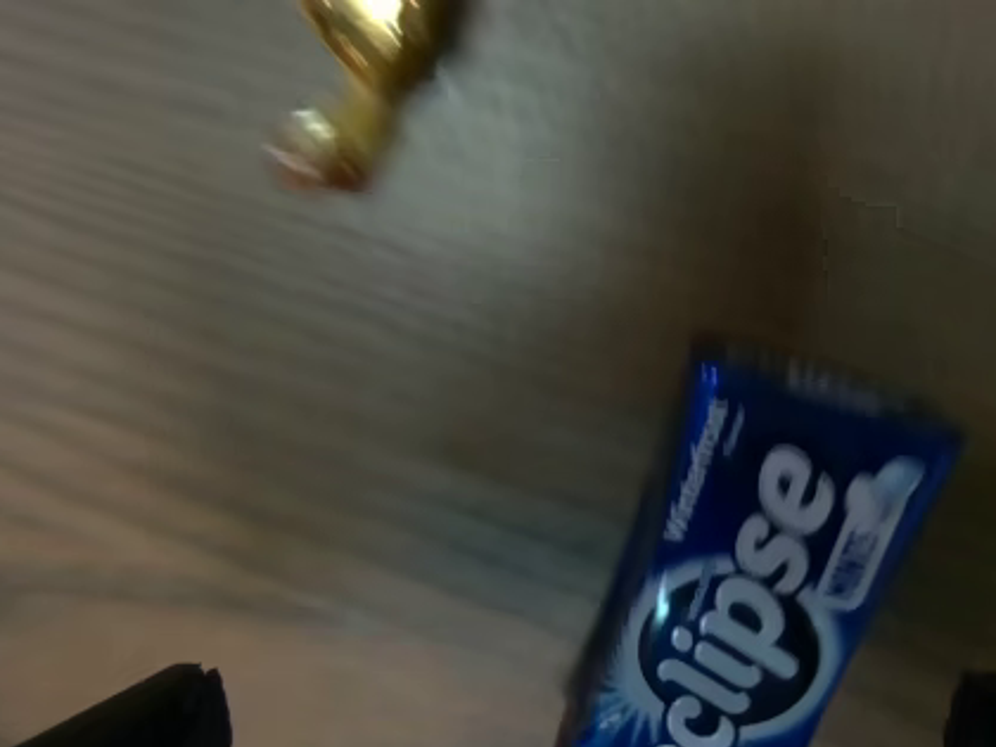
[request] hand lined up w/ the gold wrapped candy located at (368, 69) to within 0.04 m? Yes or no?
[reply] No
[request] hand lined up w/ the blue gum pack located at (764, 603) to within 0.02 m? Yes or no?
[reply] No
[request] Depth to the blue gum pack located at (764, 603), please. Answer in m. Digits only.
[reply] 0.130
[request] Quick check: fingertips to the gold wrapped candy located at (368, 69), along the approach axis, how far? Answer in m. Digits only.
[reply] 0.084
